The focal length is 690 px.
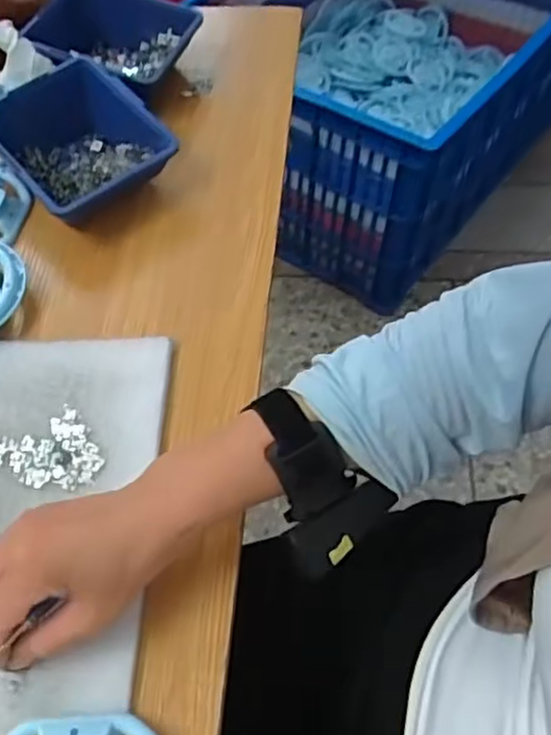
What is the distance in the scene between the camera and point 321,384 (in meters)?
0.379

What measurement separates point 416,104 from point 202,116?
3.151 feet

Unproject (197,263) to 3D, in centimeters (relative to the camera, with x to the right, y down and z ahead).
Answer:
(-6.3, -8.3, 54.8)

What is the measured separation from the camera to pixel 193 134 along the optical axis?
61.6 cm

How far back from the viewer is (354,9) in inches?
62.86

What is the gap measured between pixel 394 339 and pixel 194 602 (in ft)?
0.608

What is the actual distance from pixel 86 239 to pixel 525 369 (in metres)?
0.359

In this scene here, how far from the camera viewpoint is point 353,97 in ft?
5.028

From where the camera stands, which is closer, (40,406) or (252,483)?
(252,483)

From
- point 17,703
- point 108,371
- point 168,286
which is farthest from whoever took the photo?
point 168,286

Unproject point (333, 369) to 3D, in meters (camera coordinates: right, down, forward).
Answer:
(0.030, 0.001, 0.383)

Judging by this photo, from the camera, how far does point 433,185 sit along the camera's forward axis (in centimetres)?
121.8

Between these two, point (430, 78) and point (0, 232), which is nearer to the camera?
point (0, 232)

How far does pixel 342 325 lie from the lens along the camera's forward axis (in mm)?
1400

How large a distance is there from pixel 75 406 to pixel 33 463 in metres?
0.047

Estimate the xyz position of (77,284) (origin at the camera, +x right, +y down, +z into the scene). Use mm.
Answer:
(-162, -68, 548)

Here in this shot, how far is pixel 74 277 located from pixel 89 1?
28.5cm

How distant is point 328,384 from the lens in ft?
1.240

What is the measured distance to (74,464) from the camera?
0.428 metres

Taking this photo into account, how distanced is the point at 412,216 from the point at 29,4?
2.518 feet

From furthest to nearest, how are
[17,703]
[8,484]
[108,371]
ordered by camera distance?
[108,371] > [8,484] > [17,703]

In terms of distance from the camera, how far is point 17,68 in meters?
0.595

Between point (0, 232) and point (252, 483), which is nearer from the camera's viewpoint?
point (252, 483)
